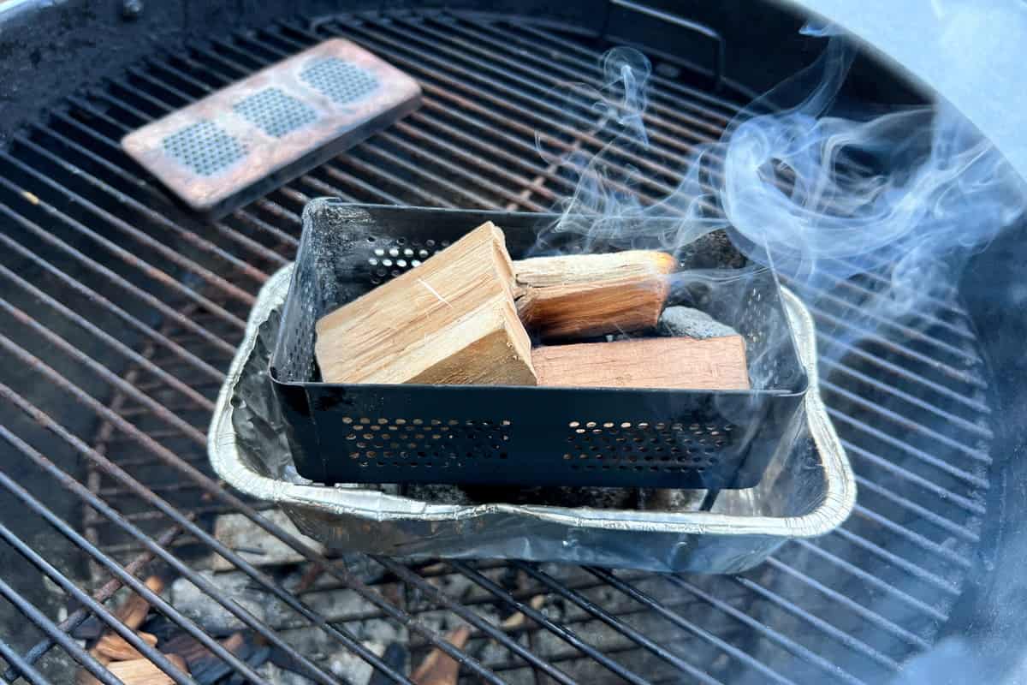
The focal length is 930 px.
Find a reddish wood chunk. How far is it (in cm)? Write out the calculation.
Pixel: (646, 365)
Edges: (533, 365), (745, 362)
Span in the image = sqrt((745 - 533)^2 + (365 - 362)^2) = 212 px
True span: about 7.3 cm
Depth = focal length * true span / span in the image = 930 * 7.3 / 212 = 32.0 cm
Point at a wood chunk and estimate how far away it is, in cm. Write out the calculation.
Pixel: (433, 323)
Edges: (317, 355), (512, 300)
Span in the image = sqrt((512 - 317)^2 + (355 - 300)^2) = 203 px
True span: about 7.0 cm
Depth = focal length * true span / span in the image = 930 * 7.0 / 203 = 32.1 cm
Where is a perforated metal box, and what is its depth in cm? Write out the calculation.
Pixel: (520, 413)
Edges: (278, 343), (792, 421)
Span in the image = sqrt((792 - 278)^2 + (421 - 343)^2) = 520 px
True span: about 17.9 cm
Depth = focal length * true span / span in the image = 930 * 17.9 / 520 = 32.0 cm
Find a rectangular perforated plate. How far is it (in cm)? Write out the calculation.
Pixel: (271, 125)
Edges: (152, 173), (405, 74)
Span in the image = sqrt((405 - 152)^2 + (173 - 74)^2) = 272 px
True span: about 14.8 cm
Depth = focal length * true span / span in the image = 930 * 14.8 / 272 = 50.6 cm
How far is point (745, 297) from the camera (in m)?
0.35
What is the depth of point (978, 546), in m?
0.38
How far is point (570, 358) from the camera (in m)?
0.33
